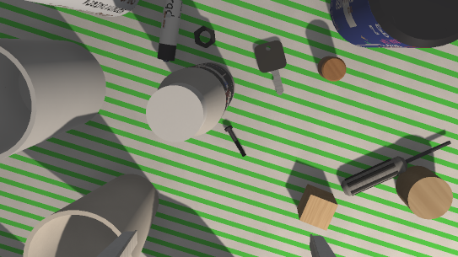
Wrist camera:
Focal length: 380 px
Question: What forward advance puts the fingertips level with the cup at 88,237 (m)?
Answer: 0.157 metres

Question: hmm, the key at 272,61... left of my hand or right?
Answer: Right

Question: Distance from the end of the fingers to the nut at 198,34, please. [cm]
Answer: 20.6 centimetres

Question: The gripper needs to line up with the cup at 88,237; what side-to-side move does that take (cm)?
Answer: 12.2 centimetres left

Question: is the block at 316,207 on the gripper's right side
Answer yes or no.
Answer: Yes

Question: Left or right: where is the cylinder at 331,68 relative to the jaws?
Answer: Right

